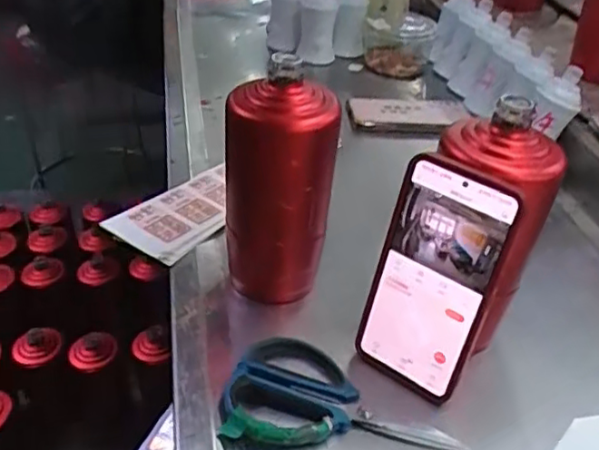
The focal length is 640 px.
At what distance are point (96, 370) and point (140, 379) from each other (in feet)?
0.233

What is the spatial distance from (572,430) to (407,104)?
1.858 feet

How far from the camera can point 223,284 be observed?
1.821ft

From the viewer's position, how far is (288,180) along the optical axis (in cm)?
46.8

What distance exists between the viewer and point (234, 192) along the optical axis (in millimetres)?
517

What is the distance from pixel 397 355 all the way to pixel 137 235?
0.819 feet

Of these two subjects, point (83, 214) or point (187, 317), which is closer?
point (187, 317)

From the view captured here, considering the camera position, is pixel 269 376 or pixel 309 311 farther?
pixel 309 311

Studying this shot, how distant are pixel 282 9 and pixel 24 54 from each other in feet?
3.499

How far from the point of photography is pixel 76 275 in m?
1.192

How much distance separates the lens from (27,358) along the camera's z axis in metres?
1.030

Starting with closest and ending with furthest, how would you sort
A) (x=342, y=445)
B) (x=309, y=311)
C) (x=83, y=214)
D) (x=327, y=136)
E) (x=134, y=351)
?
(x=342, y=445) → (x=327, y=136) → (x=309, y=311) → (x=134, y=351) → (x=83, y=214)

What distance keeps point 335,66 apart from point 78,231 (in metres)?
0.625

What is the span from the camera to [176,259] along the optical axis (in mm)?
572

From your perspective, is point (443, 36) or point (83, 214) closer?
point (443, 36)

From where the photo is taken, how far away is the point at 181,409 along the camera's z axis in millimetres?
440

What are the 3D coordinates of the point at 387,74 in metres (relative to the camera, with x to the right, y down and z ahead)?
(0.142, -0.244, 1.041)

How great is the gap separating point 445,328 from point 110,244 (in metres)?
0.942

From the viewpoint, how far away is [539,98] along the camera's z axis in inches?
30.39

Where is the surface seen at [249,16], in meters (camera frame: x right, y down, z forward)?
(-0.106, -0.439, 1.353)

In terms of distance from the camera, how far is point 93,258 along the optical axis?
120.9 cm

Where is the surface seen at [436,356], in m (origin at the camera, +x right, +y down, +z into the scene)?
(0.097, 0.093, 0.454)

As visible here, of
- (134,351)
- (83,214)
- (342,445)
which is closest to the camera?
(342,445)
